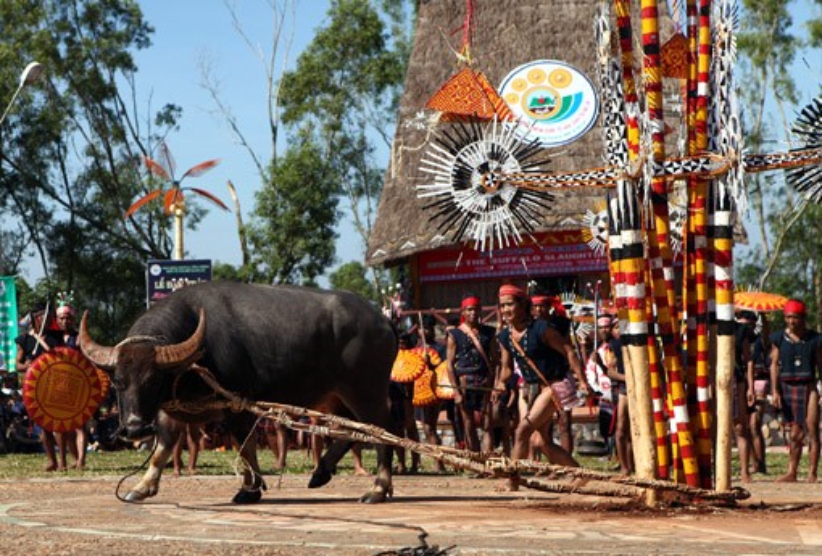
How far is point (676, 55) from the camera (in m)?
12.570
